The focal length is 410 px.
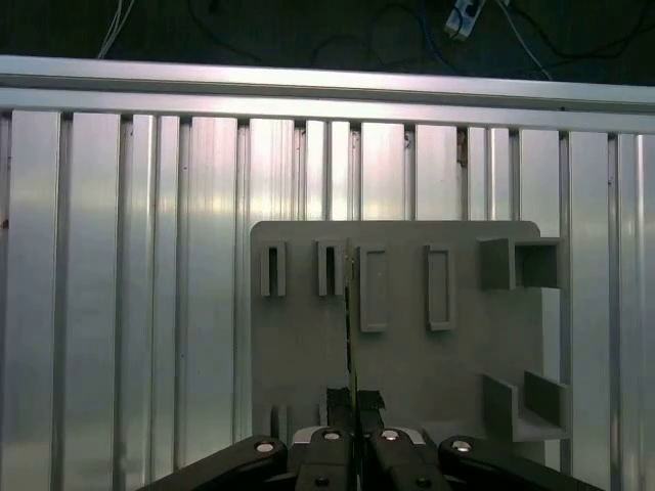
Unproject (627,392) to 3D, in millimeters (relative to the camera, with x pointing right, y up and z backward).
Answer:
(227, -106, -301)

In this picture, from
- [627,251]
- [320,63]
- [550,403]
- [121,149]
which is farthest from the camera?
[320,63]

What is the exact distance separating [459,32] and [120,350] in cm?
122.3

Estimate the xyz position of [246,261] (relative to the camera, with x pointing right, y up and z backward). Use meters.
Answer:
(-0.055, -0.007, -0.283)

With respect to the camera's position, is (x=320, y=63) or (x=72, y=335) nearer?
(x=72, y=335)

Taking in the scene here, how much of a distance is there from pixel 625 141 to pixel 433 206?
16.1 cm

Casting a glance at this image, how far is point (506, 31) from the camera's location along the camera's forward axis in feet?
3.836

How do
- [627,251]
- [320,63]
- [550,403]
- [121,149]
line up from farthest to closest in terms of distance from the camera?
[320,63]
[627,251]
[121,149]
[550,403]

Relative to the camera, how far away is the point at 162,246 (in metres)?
0.278

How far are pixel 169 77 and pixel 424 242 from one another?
211 millimetres

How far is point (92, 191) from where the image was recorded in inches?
10.84

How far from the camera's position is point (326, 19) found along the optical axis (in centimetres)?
112.1

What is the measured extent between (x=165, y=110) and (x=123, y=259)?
0.107 meters

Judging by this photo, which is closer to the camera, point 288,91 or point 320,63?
point 288,91

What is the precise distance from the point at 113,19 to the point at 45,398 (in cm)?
115.1

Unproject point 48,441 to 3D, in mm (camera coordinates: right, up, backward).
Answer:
(-184, -126, -266)

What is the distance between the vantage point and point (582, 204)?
0.304 meters

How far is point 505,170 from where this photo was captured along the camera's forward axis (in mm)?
299

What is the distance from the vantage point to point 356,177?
292 mm

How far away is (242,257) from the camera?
0.929ft

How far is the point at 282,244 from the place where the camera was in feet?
0.838

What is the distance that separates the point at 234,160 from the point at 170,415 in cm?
18.1

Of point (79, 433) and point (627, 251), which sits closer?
point (79, 433)
